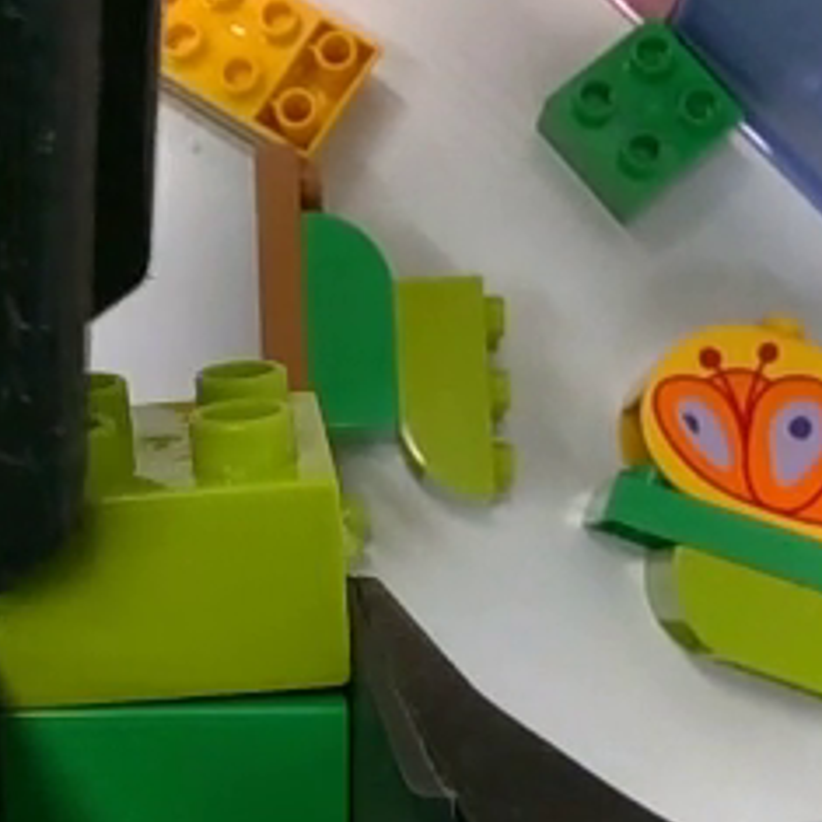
**In the camera image, is it false that the small green brick seen at (641, 113) isn't on the yellow-green brick seen at (197, 575)'s left? Answer in JSON.**
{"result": "no"}

**If the robot exchanged the positions of the small green brick seen at (641, 113) and the yellow-green brick seen at (197, 575), would the small green brick seen at (641, 113) appear on the left or right of the yellow-green brick seen at (197, 575)? Answer in JSON.**
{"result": "left"}

**Would the small green brick seen at (641, 113) need a longer hook than the yellow-green brick seen at (197, 575) to pull it in to the camera? Answer in JSON.**
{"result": "yes"}

